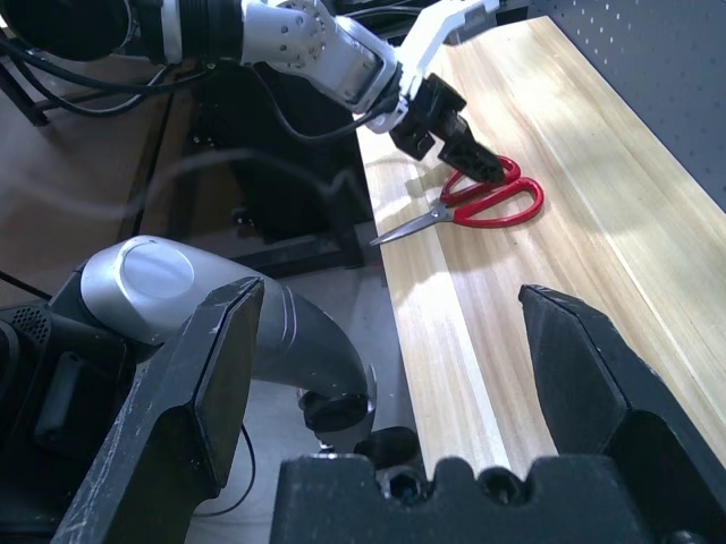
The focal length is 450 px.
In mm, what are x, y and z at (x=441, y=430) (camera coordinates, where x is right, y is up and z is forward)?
(60, -107, 305)

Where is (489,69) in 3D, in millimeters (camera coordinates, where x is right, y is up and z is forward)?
(170, 255, 554)

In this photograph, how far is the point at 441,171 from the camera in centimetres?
45.6

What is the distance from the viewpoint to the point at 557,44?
22.09 inches

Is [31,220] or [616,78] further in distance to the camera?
[31,220]

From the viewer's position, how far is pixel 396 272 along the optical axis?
1.287 feet

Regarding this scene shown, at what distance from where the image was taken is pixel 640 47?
434mm

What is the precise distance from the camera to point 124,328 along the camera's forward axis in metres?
0.359

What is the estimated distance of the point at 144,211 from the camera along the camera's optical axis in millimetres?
1434

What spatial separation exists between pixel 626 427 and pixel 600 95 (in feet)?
1.701

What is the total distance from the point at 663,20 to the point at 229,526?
1012 millimetres

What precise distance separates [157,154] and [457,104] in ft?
4.938

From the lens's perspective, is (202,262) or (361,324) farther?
(361,324)

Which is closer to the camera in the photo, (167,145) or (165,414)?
(165,414)

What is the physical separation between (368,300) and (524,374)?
2.589ft

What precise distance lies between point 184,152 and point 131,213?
30.9 cm

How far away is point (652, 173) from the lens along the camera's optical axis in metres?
0.408

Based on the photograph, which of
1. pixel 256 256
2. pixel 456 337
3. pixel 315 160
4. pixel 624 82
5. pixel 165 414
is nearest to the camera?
pixel 165 414

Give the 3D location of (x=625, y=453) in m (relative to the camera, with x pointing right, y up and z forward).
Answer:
(0.050, -0.033, 0.081)

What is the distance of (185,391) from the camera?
0.270ft

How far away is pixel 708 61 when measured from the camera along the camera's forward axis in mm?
357

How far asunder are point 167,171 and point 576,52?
1361mm

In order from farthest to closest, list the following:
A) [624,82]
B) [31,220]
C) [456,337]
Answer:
1. [31,220]
2. [624,82]
3. [456,337]
